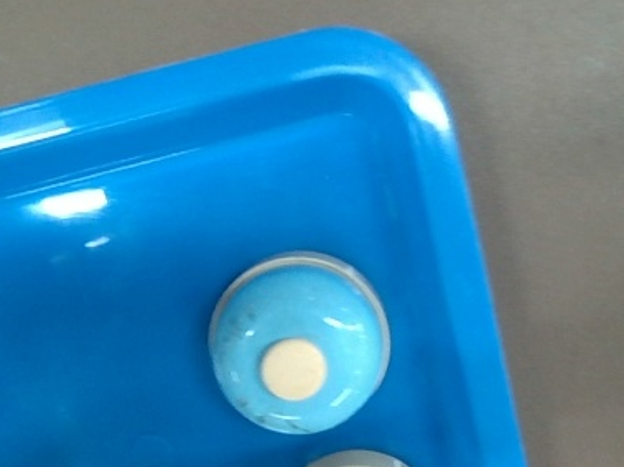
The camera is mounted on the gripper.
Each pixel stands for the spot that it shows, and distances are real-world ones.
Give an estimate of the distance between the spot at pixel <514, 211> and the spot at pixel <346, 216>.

6.2 cm

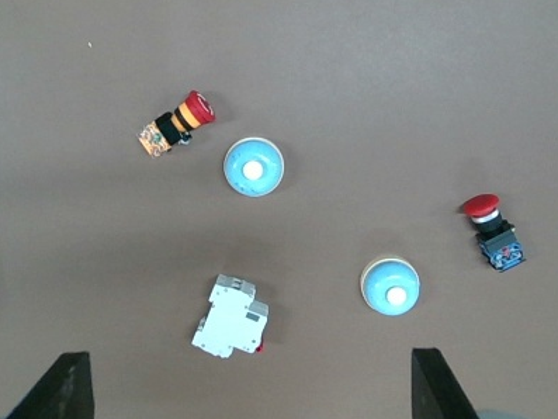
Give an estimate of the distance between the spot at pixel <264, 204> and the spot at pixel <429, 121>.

19.8 cm

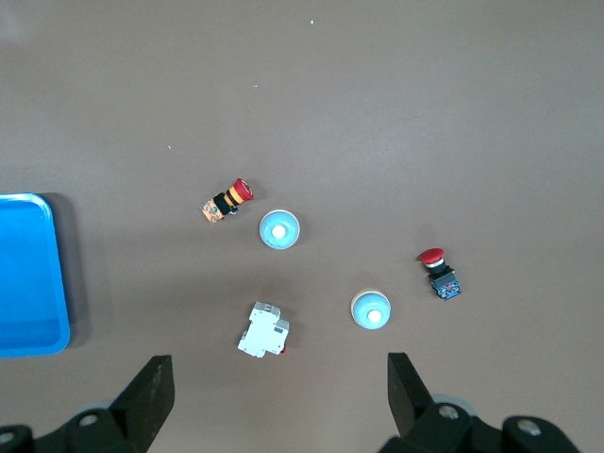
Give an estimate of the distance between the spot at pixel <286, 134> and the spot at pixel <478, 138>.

30.1 cm

